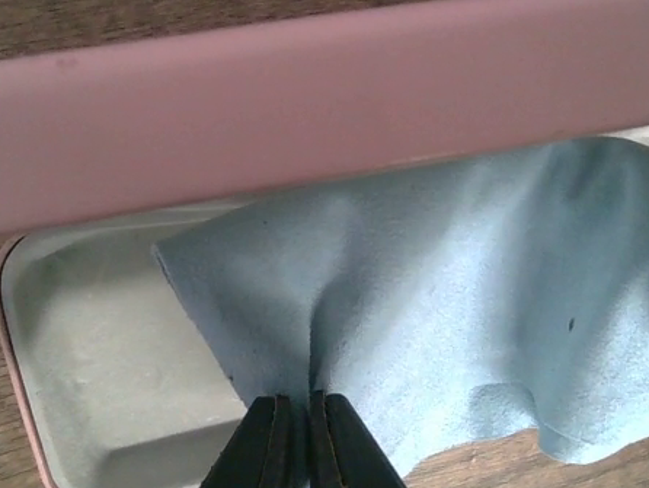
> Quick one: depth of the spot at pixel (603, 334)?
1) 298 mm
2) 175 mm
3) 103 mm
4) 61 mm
3) 103 mm
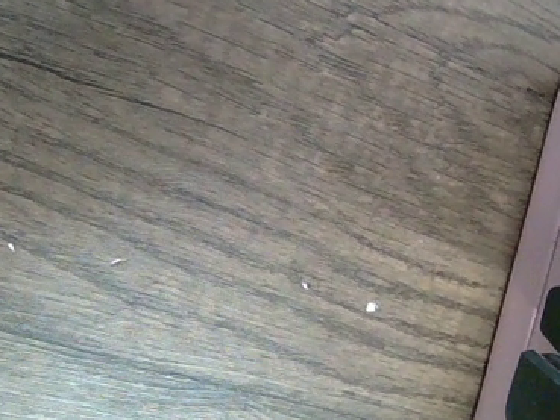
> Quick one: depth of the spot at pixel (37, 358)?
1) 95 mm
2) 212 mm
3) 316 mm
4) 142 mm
4) 142 mm
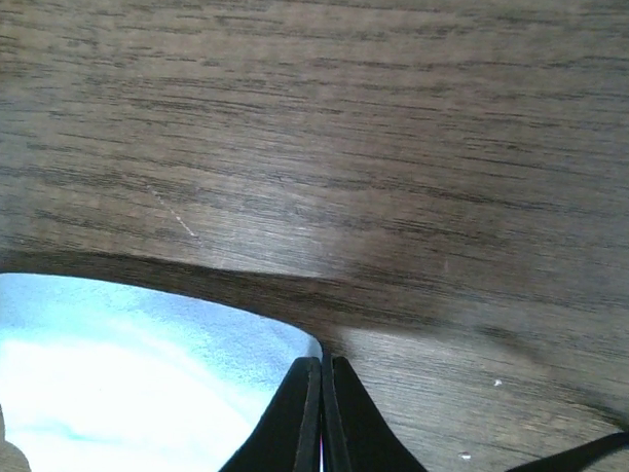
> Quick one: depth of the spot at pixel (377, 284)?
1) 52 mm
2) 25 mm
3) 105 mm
3) 105 mm
